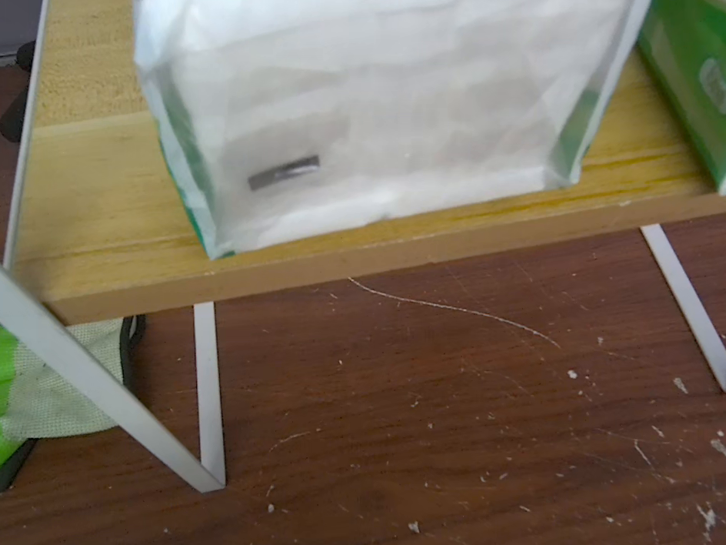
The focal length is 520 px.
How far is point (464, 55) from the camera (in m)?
0.09
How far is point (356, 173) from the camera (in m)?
0.11
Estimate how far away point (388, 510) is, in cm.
25.8
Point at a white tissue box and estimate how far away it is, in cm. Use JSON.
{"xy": [387, 8], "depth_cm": 8.4}
